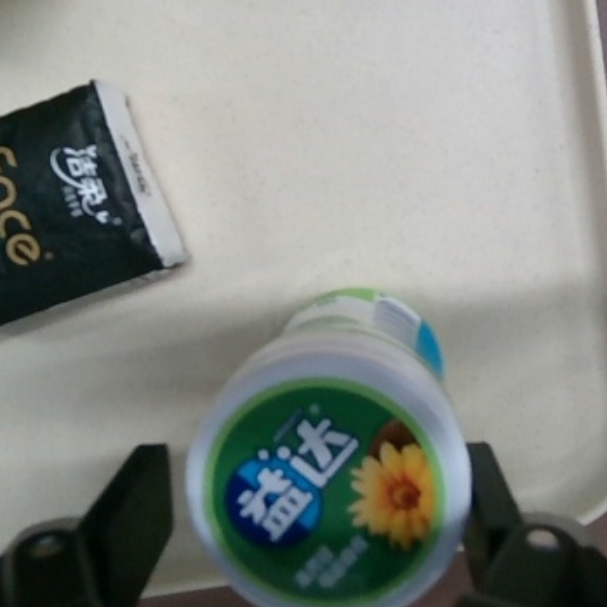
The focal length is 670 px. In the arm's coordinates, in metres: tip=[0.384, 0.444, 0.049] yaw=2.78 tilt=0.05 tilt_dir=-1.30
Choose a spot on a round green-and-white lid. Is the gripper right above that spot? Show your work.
Round green-and-white lid: pixel (324, 489)
Where the gripper would land: (318, 464)
Error right in the picture ≈ 0.003 m
Error up in the picture ≈ 0.006 m (measured in the arm's xy plane; from this camera angle, the point appears below the landing spot)
Picture right, in the arm's axes = (cos(yaw), sin(yaw)) = (cos(2.78), sin(2.78)) = (-0.935, 0.354)
Picture up, in the arm's axes = (-sin(yaw), cos(yaw)) = (-0.354, -0.935)
Move = error right * picture right + error up * picture up = 0.003 * (-0.935, 0.354) + 0.006 * (-0.354, -0.935) = (-0.005, -0.005) m
Goal = tip + move = (0.384, 0.444) + (-0.005, -0.005) = (0.379, 0.439) m
Length of the move = sqrt((-0.005)^2 + (-0.005)^2) = 0.007 m
Lined up (within 0.02 m)? 0.007 < 0.02, so yes
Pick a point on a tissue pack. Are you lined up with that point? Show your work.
Tissue pack: pixel (14, 216)
Where the gripper would land: (318, 464)
Error right in the picture ≈ -0.082 m
Error up in the picture ≈ 0.058 m
Picture right, in the arm's axes = (cos(yaw), sin(yaw)) = (cos(2.78), sin(2.78)) = (-0.935, 0.354)
Picture up, in the arm's axes = (-sin(yaw), cos(yaw)) = (-0.354, -0.935)
Move = error right * picture right + error up * picture up = -0.082 * (-0.935, 0.354) + 0.058 * (-0.354, -0.935) = (0.056, -0.083) m
Goal = tip + move = (0.384, 0.444) + (0.056, -0.083) = (0.440, 0.361) m
Length of the move = sqrt(0.056^2 + (-0.083)^2) = 0.100 m
Lined up (within 0.02 m)? 0.100 >= 0.02, so no
